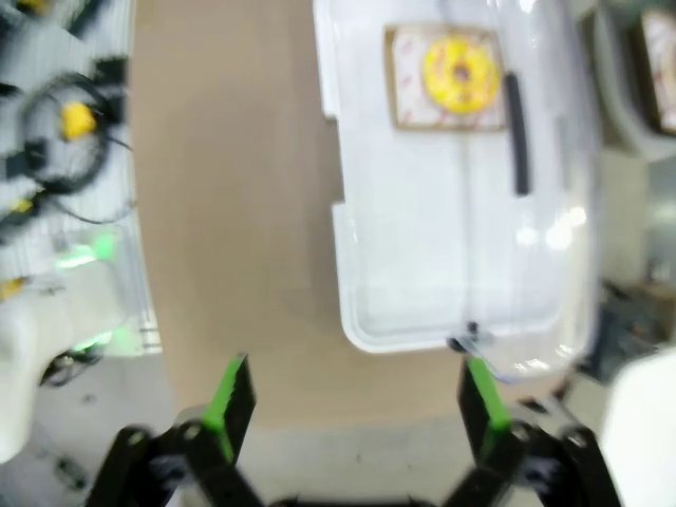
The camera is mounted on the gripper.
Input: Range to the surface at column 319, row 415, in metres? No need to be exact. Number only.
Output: 0.50
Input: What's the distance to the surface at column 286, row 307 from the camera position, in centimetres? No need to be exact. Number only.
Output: 47
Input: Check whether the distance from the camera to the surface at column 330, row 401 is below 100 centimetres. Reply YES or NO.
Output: YES
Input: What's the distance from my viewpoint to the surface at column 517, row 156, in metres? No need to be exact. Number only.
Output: 0.25
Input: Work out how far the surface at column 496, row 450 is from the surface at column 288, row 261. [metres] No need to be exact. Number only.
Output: 0.39
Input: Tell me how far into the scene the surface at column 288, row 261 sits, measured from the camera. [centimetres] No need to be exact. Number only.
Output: 46
